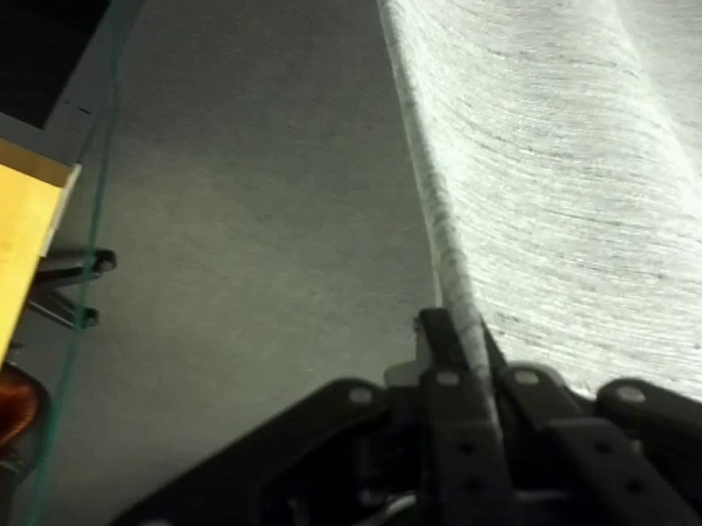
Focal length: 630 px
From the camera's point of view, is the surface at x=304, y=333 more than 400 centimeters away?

No

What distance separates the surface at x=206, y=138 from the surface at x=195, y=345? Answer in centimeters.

About 90.8 centimeters apart.

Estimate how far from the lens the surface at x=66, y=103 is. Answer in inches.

It's 32.5 inches away.

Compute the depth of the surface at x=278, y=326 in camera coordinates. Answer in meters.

That's 2.164 meters.

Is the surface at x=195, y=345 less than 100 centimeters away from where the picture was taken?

No

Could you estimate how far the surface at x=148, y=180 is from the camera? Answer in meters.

It's 1.667 meters away.

